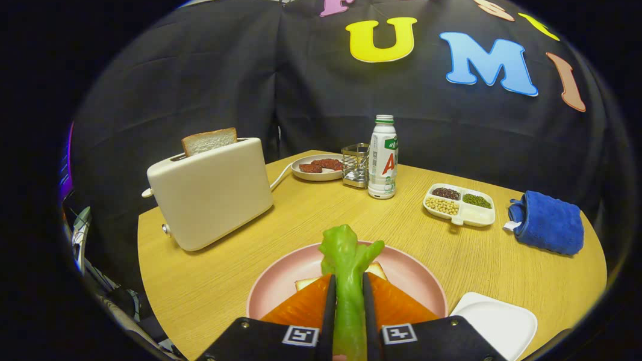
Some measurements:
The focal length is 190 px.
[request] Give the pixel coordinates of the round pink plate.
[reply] 408,274
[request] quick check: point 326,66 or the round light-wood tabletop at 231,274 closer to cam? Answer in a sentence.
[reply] I'd say the round light-wood tabletop at 231,274.
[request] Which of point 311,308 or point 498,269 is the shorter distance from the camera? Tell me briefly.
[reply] Point 311,308.
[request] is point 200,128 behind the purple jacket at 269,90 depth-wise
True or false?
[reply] I don't see the purple jacket anywhere in the frame.
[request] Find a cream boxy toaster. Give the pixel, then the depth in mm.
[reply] 209,193, 274 mm
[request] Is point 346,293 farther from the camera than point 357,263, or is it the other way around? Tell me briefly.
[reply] Point 357,263.
